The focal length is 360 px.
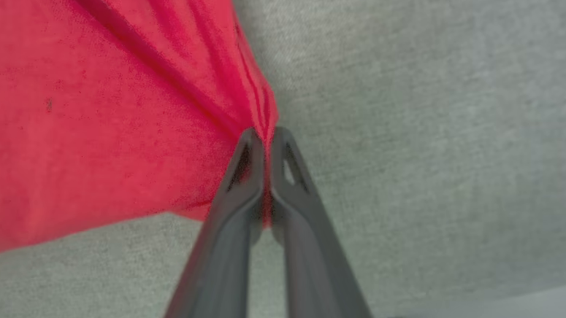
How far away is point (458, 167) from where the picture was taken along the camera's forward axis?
0.124 meters

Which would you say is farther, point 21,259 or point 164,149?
point 21,259

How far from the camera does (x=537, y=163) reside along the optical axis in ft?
0.402

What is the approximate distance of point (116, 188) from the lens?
128mm

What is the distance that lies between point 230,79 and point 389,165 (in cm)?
6.1

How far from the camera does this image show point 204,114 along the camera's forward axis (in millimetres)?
120

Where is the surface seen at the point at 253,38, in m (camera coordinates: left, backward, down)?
(0.010, -0.118, -0.042)

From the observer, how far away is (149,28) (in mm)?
108

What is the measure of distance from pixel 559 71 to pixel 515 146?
27 millimetres

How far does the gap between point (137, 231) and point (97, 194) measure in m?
0.021

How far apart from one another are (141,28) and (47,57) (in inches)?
1.52

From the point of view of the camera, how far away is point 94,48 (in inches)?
4.53

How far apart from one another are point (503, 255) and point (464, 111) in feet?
0.175

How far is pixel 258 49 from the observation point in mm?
119

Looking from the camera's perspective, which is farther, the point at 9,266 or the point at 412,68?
the point at 9,266

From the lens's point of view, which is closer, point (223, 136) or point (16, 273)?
point (223, 136)

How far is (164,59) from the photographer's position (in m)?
0.111

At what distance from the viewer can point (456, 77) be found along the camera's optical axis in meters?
0.117

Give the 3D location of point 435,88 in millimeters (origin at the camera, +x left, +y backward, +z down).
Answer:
(-50, -118, -23)

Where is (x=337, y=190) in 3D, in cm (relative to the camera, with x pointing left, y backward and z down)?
(-1.8, -12.7, 1.1)
